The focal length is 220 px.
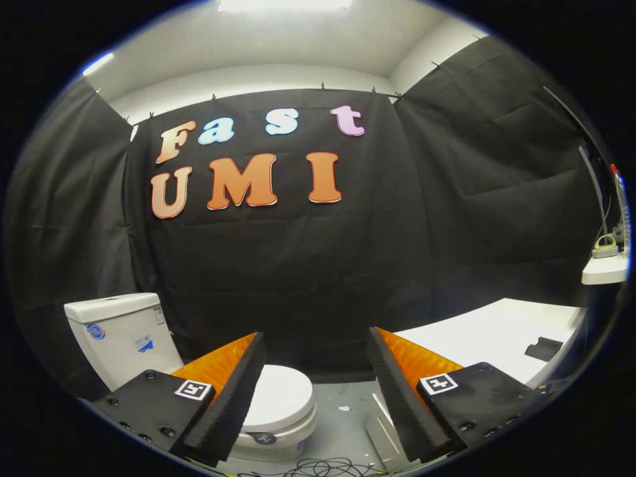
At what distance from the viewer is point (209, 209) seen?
115.3cm

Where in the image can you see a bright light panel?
[283, 4]

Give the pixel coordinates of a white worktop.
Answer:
(495,331)

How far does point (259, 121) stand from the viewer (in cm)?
120.7

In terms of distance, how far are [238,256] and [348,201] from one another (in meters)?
0.70

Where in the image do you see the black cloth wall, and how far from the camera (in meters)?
[296, 265], 1.151 meters

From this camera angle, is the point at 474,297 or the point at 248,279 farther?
the point at 248,279

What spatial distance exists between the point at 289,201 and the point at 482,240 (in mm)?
1028

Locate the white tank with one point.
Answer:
[120,334]

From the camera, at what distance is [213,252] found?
1.14 metres

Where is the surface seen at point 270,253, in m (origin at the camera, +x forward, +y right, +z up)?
(1.150, -0.256, -0.091)

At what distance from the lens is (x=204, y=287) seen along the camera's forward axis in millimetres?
1130

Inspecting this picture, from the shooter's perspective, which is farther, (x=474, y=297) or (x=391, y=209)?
(x=391, y=209)

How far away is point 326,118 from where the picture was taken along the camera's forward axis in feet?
4.01

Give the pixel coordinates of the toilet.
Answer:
(276, 414)

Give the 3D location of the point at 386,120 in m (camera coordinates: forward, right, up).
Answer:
(1.220, 0.466, 0.929)

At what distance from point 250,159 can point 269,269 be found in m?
0.75

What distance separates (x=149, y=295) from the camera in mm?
561

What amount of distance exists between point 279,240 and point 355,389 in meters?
1.14

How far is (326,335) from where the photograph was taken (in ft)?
3.74

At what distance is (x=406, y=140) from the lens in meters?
1.19

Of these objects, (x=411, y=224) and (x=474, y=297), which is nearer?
(x=474, y=297)

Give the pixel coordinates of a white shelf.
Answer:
(604, 271)
